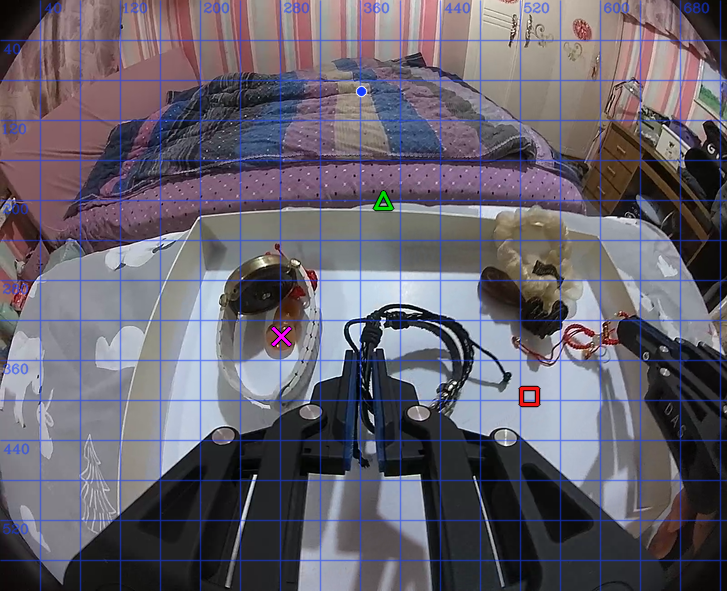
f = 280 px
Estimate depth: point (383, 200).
76.6 centimetres
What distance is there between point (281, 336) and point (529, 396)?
15.3 centimetres
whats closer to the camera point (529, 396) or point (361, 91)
point (529, 396)
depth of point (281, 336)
15.6 centimetres
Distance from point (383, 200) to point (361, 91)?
77.6 centimetres
